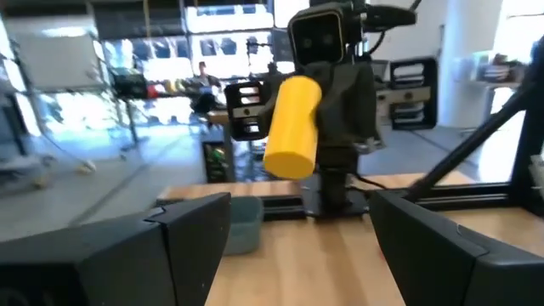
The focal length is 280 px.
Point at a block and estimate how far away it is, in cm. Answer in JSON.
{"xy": [292, 127], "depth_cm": 15.6}
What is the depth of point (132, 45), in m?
3.857
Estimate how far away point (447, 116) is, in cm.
400.5
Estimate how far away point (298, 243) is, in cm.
47.0
